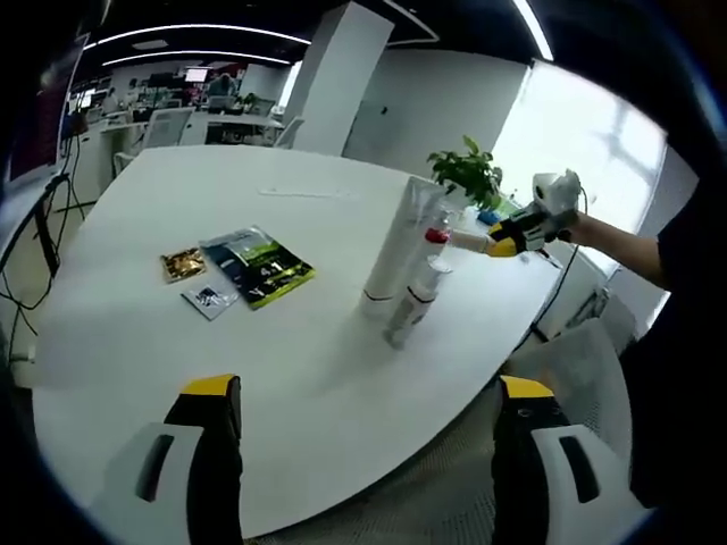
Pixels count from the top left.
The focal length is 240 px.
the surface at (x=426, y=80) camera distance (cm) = 242.1
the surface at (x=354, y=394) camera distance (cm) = 22.2
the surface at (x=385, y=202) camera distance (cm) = 76.0
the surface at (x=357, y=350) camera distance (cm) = 26.9
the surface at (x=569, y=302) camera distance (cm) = 168.9
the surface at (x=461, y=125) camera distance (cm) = 227.7
